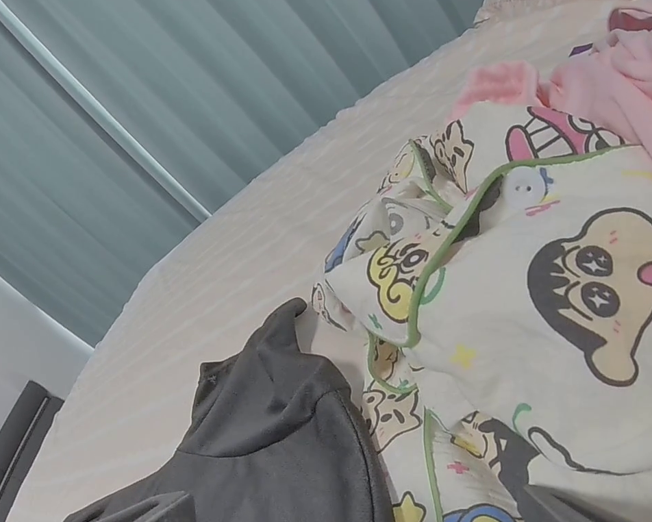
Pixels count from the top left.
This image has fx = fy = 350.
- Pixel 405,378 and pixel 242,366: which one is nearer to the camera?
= pixel 405,378
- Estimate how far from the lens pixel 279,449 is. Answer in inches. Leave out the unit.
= 7.8
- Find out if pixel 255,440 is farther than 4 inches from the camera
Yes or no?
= yes
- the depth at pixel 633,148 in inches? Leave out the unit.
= 3.7
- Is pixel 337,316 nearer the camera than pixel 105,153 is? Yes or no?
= yes
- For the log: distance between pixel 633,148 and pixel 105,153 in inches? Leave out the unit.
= 73.9
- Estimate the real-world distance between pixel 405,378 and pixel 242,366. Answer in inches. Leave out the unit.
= 5.9
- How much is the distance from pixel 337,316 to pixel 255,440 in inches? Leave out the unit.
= 3.9
